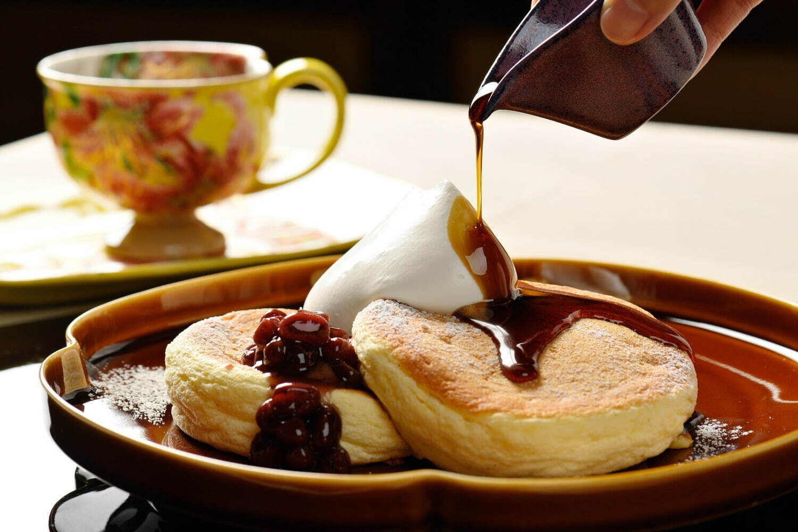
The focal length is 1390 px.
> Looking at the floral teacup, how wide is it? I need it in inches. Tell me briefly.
Roughly 3.4 inches.
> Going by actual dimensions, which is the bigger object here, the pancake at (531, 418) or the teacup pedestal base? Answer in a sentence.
The pancake wins.
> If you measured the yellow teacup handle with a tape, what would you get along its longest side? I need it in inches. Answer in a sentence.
That's around 2.1 inches.
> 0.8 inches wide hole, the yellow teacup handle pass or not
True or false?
False
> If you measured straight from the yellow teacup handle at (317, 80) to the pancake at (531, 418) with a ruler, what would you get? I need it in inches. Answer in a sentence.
They're about 11.5 inches apart.
